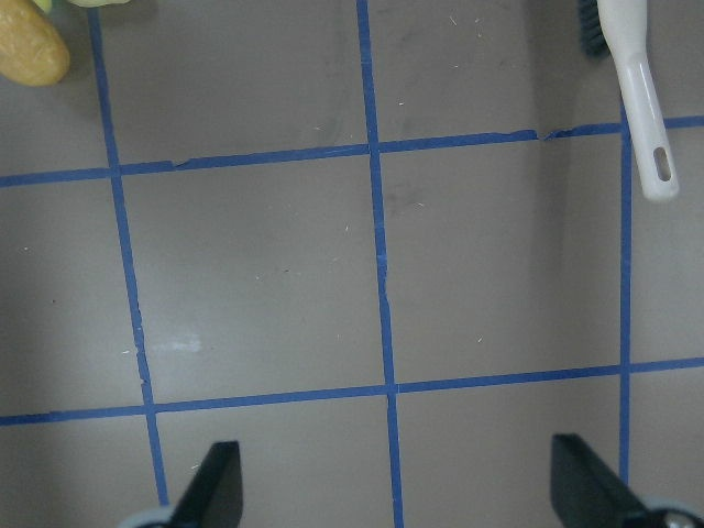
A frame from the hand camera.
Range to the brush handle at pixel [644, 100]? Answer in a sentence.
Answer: By my estimate, the brush handle at pixel [644, 100] is 40.4 cm from the camera.
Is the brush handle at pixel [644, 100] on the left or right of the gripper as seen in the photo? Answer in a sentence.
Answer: Relative to the end effector, the brush handle at pixel [644, 100] falls on the right.
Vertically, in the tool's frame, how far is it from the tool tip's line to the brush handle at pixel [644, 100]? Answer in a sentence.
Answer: The vertical component of the brush handle at pixel [644, 100]'s offset from the gripper axis, in the wrist image, is 16.3 cm up.
